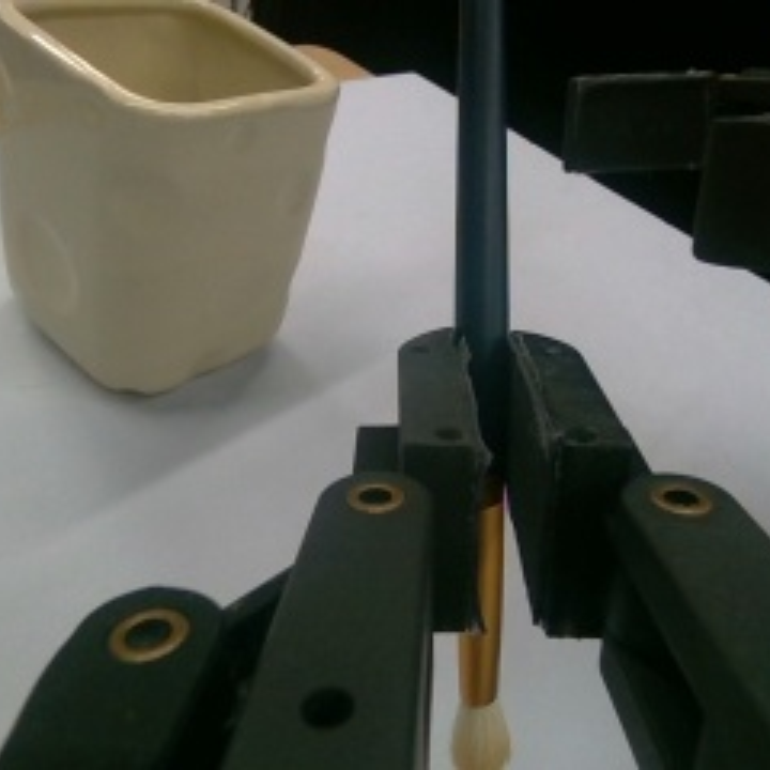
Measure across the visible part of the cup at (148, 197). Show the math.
Physical size ≈ 9.7 cm
Endpoints: (1, 197), (312, 197)
Size in the image = 312 - 1 = 311 px
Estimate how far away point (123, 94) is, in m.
0.174
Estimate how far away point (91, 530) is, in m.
0.204
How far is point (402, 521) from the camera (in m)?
0.071
